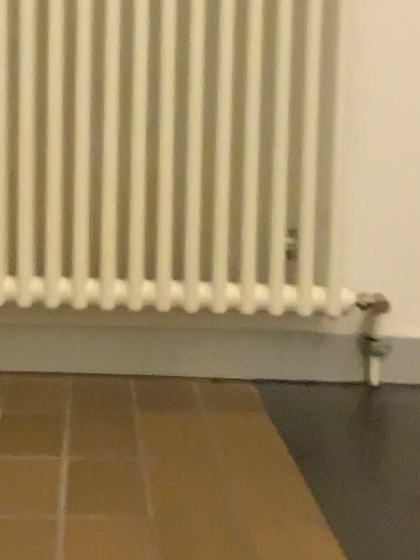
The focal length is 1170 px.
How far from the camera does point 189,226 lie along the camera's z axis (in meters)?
1.94

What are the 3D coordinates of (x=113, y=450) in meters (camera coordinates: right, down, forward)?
(-0.13, 0.23, 1.62)

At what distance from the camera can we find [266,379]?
1.96m

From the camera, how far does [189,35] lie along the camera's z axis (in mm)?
1875

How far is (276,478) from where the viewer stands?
1.52 m

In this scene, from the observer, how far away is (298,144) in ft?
6.22

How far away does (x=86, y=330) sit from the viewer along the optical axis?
2.02m

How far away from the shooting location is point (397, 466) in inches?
63.4

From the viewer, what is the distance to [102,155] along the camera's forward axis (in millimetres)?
1933

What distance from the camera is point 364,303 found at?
1910 millimetres
